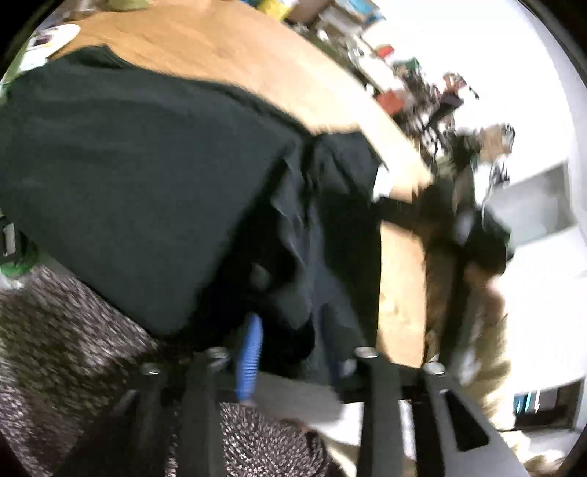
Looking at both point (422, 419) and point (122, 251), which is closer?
point (422, 419)

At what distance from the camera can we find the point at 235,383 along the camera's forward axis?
65 mm

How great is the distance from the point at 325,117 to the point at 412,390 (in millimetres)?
427

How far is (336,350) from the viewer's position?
0.264 feet

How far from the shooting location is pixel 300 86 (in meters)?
0.355

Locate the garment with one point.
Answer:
(128, 184)

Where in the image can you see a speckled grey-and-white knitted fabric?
[73,349]

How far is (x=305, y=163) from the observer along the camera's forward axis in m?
0.228

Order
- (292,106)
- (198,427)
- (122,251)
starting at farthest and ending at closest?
(292,106), (122,251), (198,427)

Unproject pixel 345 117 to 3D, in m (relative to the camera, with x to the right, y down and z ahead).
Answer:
(0.117, -0.286, 0.417)

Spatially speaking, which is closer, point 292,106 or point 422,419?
point 422,419

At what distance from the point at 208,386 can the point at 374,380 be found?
0.175 ft

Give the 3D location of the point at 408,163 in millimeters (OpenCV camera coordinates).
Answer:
(351, -258, 570)

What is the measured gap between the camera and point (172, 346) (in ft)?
0.386

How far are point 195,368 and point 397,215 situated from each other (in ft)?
0.765

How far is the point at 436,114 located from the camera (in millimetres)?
1763

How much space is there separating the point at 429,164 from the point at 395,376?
324.8 centimetres

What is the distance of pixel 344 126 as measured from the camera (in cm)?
40.1

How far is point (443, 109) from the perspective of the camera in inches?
65.01
